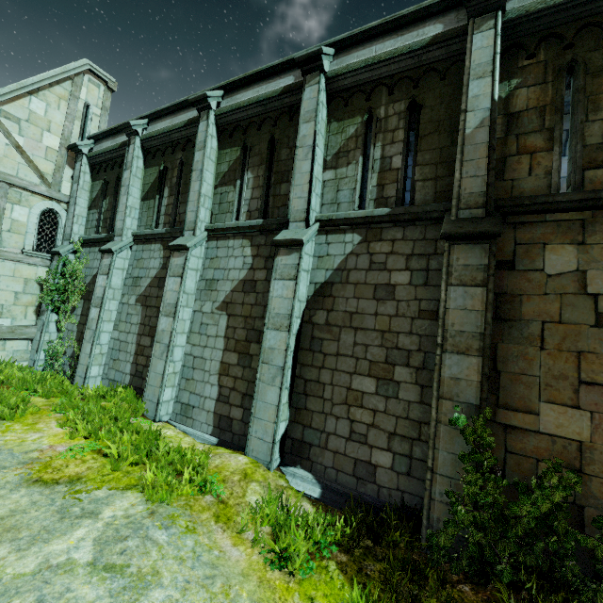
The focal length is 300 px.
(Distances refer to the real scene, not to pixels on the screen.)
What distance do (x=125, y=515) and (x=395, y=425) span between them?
14.7 feet

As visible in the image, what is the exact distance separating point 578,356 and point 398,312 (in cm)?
279

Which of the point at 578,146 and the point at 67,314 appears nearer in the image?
the point at 578,146

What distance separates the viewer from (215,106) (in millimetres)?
9133

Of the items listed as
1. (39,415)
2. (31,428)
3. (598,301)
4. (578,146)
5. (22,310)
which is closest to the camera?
(598,301)

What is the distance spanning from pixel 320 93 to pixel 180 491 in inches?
341

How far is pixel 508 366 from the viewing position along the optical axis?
5031 millimetres

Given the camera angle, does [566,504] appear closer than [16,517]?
No

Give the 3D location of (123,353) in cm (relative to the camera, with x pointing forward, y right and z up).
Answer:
(989, -583, -172)

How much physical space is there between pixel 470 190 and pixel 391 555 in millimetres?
5936

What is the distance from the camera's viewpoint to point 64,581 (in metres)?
3.10

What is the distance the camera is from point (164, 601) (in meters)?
3.17

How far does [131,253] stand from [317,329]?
799cm

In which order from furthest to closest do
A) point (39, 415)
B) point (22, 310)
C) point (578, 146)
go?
point (22, 310), point (39, 415), point (578, 146)

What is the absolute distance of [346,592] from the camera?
349 centimetres

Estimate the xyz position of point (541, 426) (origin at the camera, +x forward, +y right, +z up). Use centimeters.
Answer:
(469, 373, -194)

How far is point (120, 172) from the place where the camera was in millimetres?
11930

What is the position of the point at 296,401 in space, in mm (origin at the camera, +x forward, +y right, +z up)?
(6668, -115, -2219)

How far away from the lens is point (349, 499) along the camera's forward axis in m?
5.51

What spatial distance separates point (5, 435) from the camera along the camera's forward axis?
6027 millimetres

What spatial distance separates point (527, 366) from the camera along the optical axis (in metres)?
4.92

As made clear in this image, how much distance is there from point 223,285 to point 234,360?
6.90 ft
